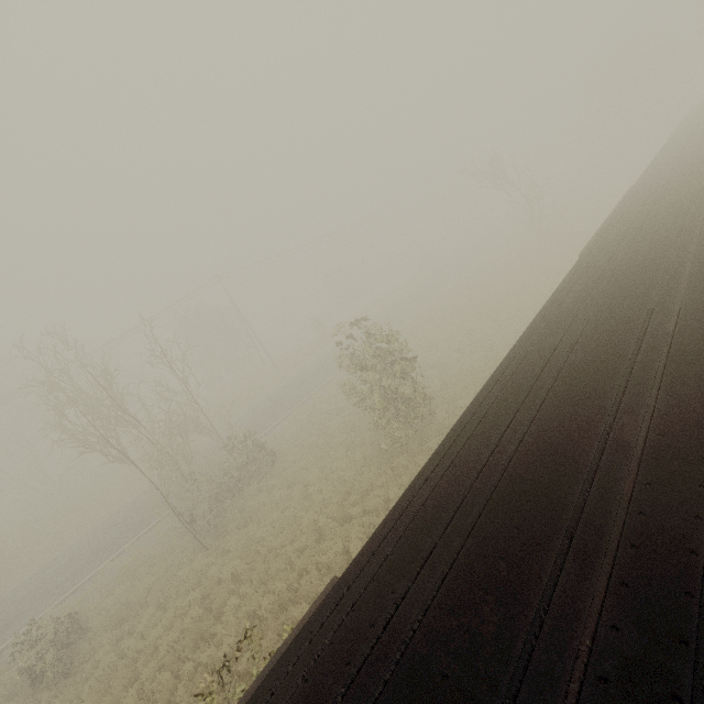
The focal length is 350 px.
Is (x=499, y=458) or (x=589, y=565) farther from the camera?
(x=499, y=458)

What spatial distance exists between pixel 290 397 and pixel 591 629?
26.8m

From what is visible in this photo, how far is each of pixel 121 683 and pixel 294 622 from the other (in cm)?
604

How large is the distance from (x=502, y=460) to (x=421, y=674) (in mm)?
2287

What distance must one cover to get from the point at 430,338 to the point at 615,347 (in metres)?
20.1

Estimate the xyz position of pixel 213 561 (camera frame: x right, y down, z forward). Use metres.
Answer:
(-5.74, 8.71, 14.63)

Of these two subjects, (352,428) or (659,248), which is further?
(352,428)

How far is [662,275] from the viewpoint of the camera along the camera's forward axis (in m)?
6.10

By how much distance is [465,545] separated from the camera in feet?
11.2

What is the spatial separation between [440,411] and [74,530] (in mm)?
27777

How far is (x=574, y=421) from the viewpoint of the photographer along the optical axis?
4121mm

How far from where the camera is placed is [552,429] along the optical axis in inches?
165

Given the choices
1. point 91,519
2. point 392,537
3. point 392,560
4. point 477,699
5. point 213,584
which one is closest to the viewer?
point 477,699

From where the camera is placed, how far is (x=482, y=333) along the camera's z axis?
875 inches

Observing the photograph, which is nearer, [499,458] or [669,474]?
[669,474]

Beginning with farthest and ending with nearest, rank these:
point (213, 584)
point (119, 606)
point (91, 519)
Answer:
point (91, 519) > point (119, 606) > point (213, 584)

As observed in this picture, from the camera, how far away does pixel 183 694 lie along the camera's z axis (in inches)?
377

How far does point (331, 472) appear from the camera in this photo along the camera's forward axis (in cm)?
1656

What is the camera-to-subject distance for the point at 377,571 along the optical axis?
3.79 metres

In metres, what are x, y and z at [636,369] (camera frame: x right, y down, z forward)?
(3.58, 0.21, 4.44)

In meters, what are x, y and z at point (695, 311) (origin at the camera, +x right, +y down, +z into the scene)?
(4.85, -0.57, 4.97)

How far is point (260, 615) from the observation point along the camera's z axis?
10586 mm
